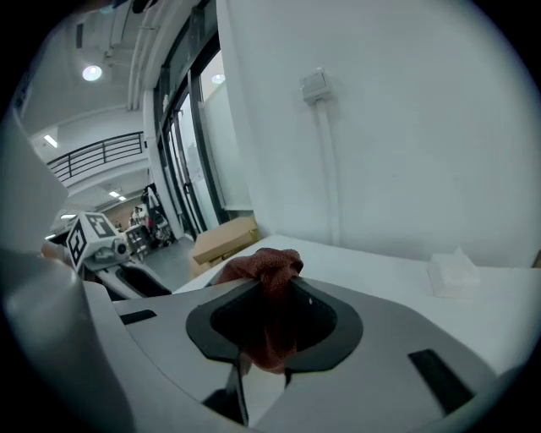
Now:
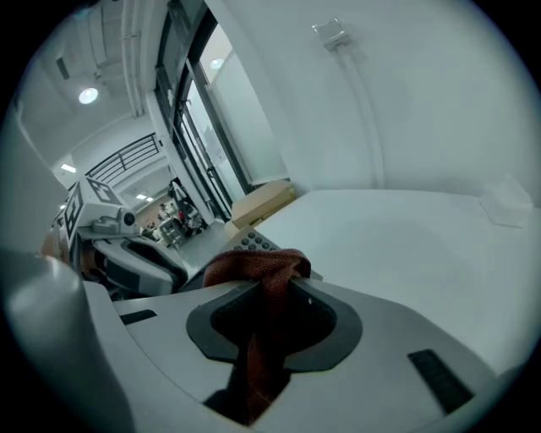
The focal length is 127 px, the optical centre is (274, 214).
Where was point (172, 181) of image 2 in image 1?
[148, 186]
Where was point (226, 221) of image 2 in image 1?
[194, 238]
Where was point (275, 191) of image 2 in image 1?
[239, 232]
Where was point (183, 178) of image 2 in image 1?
[159, 186]
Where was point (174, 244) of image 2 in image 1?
[138, 254]
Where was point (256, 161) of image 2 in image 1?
[232, 188]
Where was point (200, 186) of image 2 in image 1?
[175, 198]
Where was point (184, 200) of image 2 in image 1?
[156, 208]
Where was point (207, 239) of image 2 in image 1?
[174, 255]
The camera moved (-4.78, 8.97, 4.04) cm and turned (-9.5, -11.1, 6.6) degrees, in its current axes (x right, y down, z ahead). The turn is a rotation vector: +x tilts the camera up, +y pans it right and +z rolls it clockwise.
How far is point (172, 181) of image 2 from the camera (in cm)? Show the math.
In image 1: (148, 186)
Lens distortion: too large to triangulate
Estimated depth ≈ 273.3 cm
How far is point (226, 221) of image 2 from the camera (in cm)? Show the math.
In image 1: (194, 238)
Lens distortion: too large to triangulate
Estimated depth ≈ 275.4 cm
